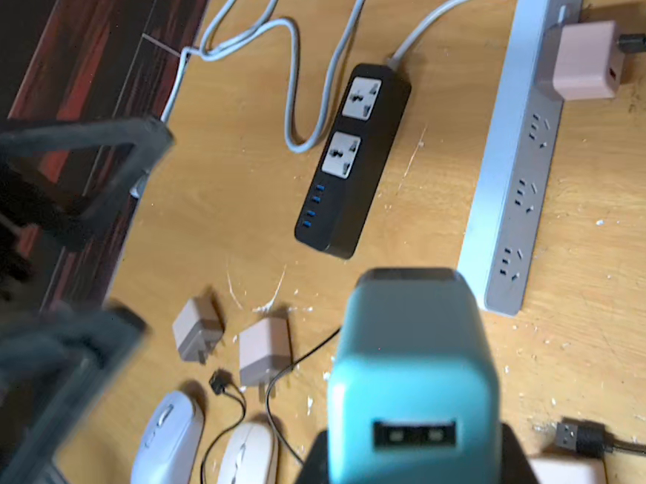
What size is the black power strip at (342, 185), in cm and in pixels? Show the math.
Physical span: about 15.6 cm
Endpoints: (320, 250), (385, 66)
Apparent span = sqrt((385 - 320)^2 + (250 - 66)^2) = 195 px
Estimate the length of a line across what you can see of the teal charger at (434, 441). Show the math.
Physical span: about 2.6 cm
Endpoints: (328, 443), (500, 440)
Apparent span = sqrt((500 - 328)^2 + (443 - 440)^2) = 172 px
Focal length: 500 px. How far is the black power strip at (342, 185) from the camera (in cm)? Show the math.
Depth = focal length * physical span / apparent span = 500 * 15.6 / 195 = 40.0 cm
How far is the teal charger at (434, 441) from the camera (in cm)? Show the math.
Depth = focal length * physical span / apparent span = 500 * 2.6 / 172 = 7.6 cm
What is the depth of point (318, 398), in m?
0.406
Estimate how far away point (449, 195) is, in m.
0.387
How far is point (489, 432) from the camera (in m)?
0.075
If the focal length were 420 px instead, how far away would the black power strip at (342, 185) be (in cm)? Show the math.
Depth = focal length * physical span / apparent span = 420 * 15.6 / 195 = 33.6 cm
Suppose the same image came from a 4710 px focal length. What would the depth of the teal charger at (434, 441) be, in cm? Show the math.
Depth = focal length * physical span / apparent span = 4710 * 2.6 / 172 = 71.2 cm
